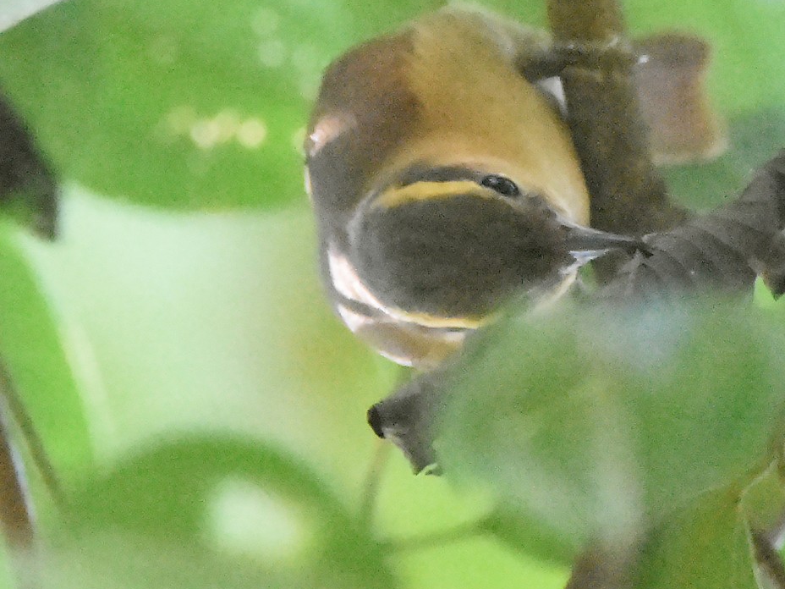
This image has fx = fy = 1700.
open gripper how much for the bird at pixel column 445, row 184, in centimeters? 3.8 cm, roughly.
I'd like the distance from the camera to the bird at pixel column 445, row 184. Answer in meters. Around 0.174 m.
